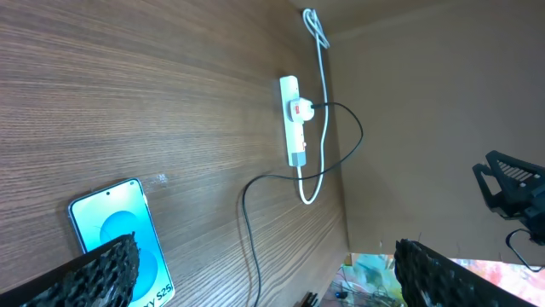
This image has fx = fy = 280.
<question>I need the approach-axis distance from the fingertips to the phone. Write numbers in words.</question>
<answer>fourteen centimetres</answer>
<question>How far is the phone laterally from where the fingertips are? Write numbers in words.</question>
<answer>sixteen centimetres left</answer>
